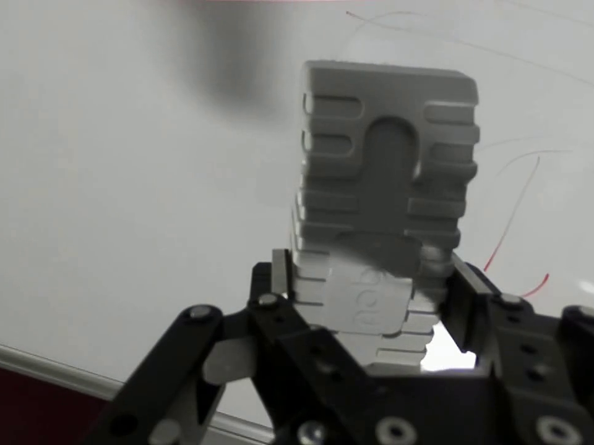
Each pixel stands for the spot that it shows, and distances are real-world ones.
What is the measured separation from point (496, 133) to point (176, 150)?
10.67 inches

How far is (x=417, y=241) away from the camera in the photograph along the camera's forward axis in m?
0.148

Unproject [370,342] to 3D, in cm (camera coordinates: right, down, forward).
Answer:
(2.6, 4.2, 16.0)

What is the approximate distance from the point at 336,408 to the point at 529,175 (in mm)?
368

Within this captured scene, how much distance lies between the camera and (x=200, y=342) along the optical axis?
0.108 meters

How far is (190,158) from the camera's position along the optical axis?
0.398m

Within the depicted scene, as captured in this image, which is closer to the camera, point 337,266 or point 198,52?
point 337,266

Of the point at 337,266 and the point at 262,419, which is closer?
the point at 337,266

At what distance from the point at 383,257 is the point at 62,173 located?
1.173 ft

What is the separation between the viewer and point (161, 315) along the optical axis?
45.1 cm

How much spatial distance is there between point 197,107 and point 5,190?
0.200m

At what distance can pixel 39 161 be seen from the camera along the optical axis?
0.405 metres

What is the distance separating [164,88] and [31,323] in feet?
0.931

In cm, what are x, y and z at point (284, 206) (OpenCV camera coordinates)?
(-1.2, -1.5, 40.8)

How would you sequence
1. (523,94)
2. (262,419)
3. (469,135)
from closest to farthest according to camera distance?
(469,135), (523,94), (262,419)

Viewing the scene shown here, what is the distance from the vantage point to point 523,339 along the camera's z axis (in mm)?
104

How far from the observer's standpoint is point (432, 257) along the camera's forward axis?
0.151m

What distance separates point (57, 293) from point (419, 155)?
42.6cm

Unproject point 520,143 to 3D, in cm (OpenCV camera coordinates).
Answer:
(18.3, -6.5, 37.8)

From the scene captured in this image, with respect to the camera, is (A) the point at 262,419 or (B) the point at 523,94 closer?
(B) the point at 523,94

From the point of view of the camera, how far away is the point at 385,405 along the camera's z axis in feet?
0.262

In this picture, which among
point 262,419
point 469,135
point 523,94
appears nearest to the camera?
point 469,135

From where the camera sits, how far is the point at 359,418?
0.250 feet
